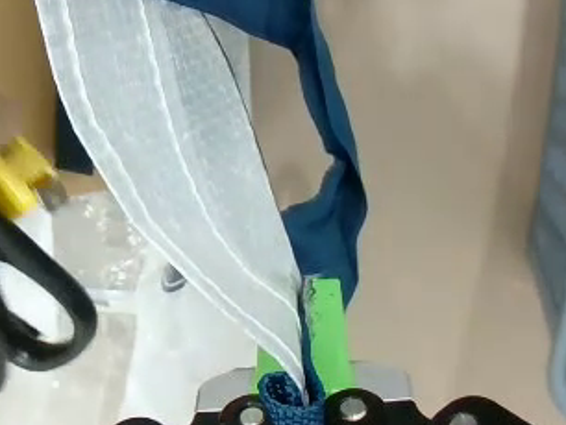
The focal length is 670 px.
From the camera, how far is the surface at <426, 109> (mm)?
319 millimetres
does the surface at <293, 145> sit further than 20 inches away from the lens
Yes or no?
no
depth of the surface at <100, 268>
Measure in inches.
14.1 inches
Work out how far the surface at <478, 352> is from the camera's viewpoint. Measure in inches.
12.9 inches
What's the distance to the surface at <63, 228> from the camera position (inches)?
14.0 inches
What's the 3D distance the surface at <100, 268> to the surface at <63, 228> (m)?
0.030 metres
